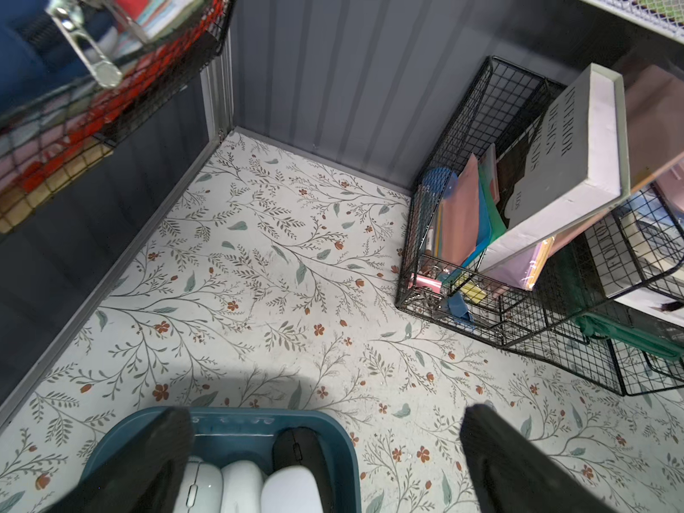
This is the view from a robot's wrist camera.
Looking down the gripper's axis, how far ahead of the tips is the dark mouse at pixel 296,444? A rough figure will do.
13 centimeters

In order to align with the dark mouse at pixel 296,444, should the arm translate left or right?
left

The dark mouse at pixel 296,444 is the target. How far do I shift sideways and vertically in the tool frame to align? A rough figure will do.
left: 3 centimeters; down: 23 centimeters

